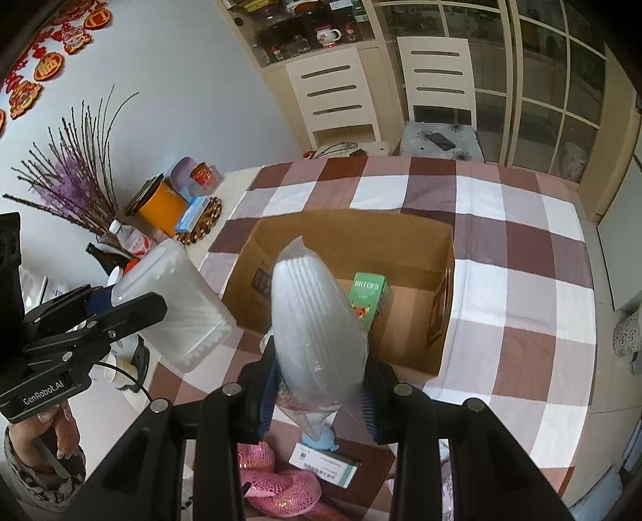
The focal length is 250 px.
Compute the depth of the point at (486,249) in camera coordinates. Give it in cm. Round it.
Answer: Depth: 34 cm.
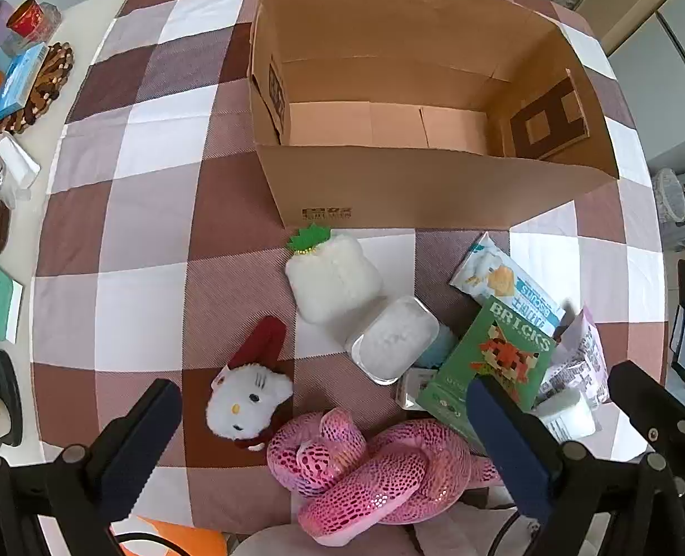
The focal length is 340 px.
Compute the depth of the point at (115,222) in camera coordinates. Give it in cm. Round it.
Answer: Depth: 30 cm.
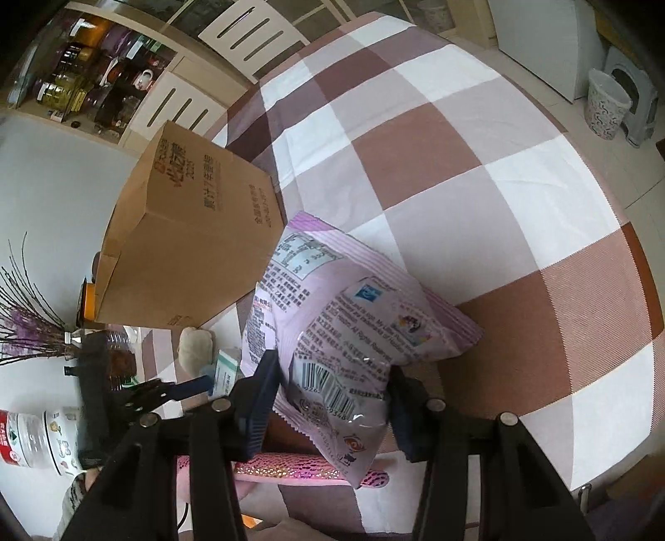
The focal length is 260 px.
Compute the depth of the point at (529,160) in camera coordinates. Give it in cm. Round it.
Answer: Depth: 15 cm.
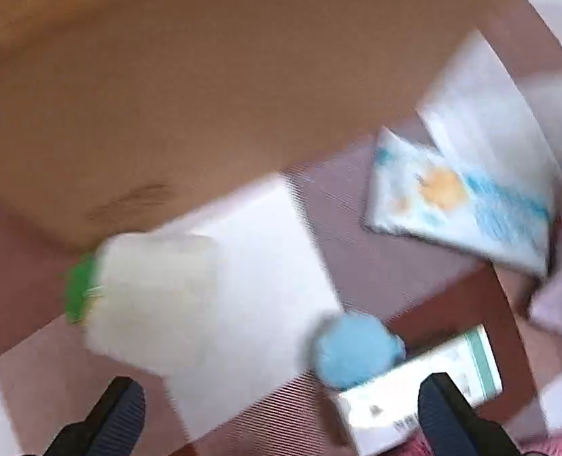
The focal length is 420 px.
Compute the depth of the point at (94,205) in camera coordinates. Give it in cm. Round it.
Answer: Depth: 17 cm.
